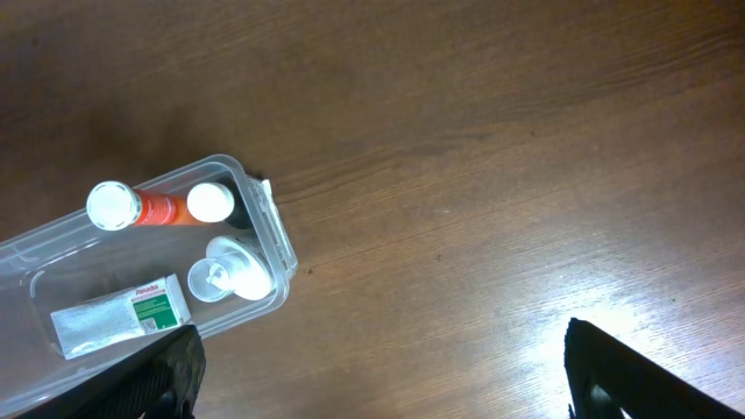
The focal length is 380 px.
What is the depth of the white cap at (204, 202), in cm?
26.7
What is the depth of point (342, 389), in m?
0.398
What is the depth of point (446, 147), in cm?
39.0
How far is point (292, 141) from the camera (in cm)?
39.6
